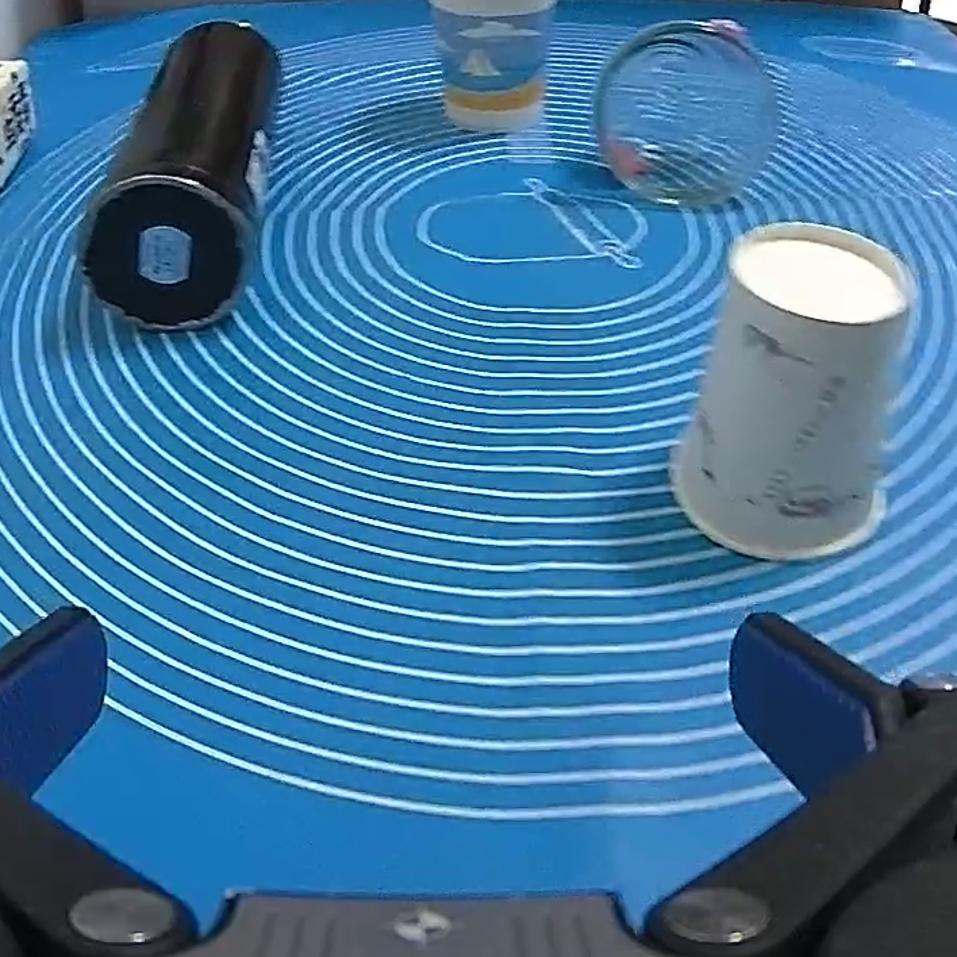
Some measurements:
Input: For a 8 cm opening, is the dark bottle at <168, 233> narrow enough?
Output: Yes.
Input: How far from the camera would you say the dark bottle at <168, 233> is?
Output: Around 361 mm.
